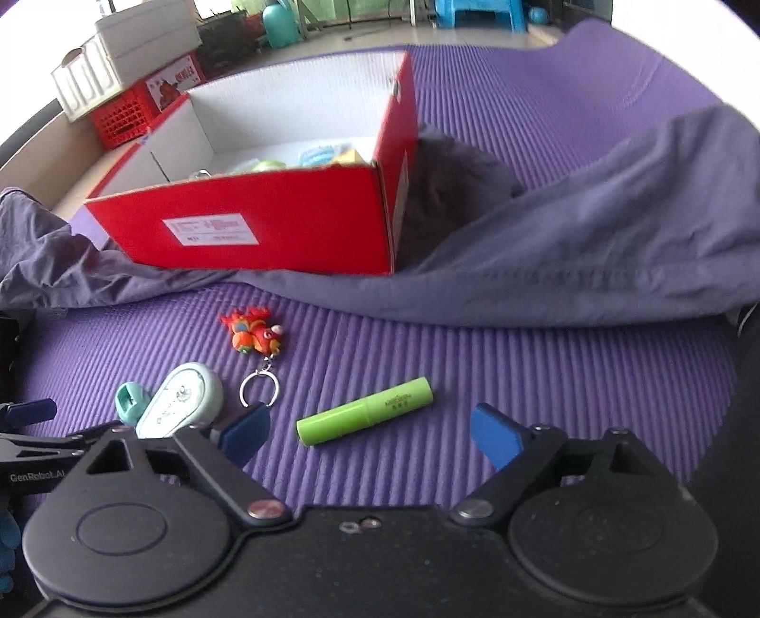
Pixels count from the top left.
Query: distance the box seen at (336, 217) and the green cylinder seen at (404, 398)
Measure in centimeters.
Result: about 11.7 centimetres
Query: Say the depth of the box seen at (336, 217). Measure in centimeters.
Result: about 21.4 centimetres
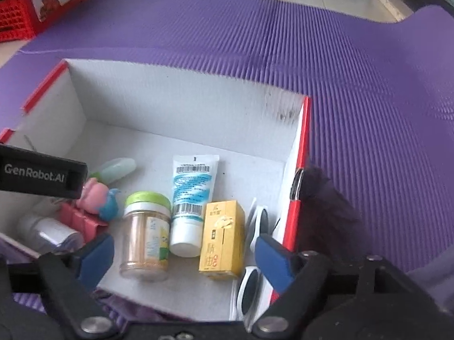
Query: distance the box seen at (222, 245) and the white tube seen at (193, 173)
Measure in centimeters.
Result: about 9.4 centimetres
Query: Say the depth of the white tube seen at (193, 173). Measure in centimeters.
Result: about 32.1 centimetres
